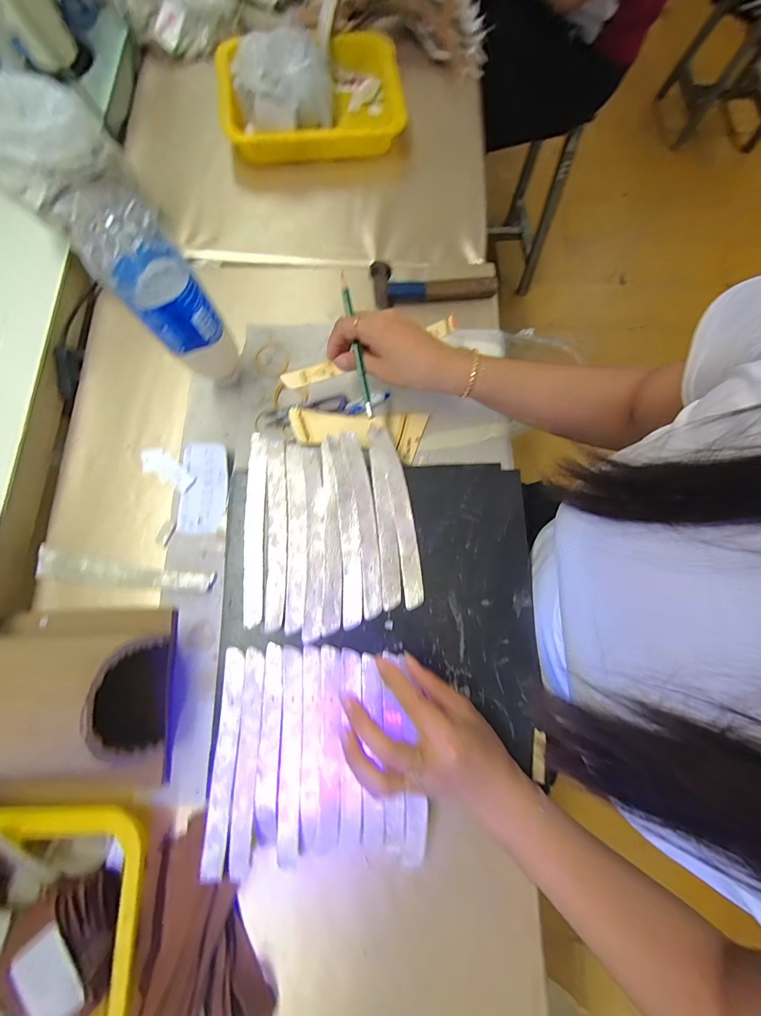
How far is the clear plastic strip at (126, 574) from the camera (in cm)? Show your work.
Edges: (37, 561), (210, 590)
Physical size across the line of sight ≈ 19.2 cm
Size in pixels = sqrt((210 - 37)^2 + (590 - 561)^2) = 175 px
Focal length ≈ 370 px
Depth = focal length * physical size / size in pixels = 370 * 19.2 / 175 = 40.6 cm
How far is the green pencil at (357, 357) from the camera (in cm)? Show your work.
Edges: (342, 281), (371, 417)
Physical size across the line of sight ≈ 14.5 cm
Size in pixels = sqrt((371 - 342)^2 + (417 - 281)^2) = 139 px
Depth = focal length * physical size / size in pixels = 370 * 14.5 / 139 = 38.6 cm
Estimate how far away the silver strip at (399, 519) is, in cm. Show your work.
Edges: (387, 432), (404, 606)
Physical size across the line of sight ≈ 18.0 cm
Size in pixels = sqrt((404 - 387)^2 + (606 - 432)^2) = 175 px
Depth = focal length * physical size / size in pixels = 370 * 18.0 / 175 = 38.1 cm
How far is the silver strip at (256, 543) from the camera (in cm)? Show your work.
Edges: (257, 432), (252, 629)
Physical size across the line of sight ≈ 20.1 cm
Size in pixels = sqrt((257 - 252)^2 + (629 - 432)^2) = 197 px
Depth = focal length * physical size / size in pixels = 370 * 20.1 / 197 = 37.8 cm
